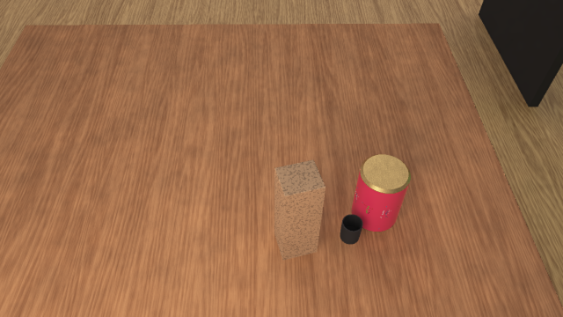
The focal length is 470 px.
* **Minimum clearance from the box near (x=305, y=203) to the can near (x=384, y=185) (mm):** 76 mm
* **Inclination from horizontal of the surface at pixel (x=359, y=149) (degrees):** 0°
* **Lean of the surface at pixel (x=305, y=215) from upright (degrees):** 0°
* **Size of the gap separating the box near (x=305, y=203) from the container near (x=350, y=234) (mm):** 43 mm
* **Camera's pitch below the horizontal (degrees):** 49°
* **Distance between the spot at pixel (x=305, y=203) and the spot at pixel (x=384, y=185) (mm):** 130 mm
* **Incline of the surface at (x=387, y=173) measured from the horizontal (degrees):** 0°
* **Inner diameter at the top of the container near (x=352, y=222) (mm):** 29 mm
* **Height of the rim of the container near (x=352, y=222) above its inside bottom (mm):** 31 mm
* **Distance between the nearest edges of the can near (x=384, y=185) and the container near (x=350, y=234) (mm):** 8 mm
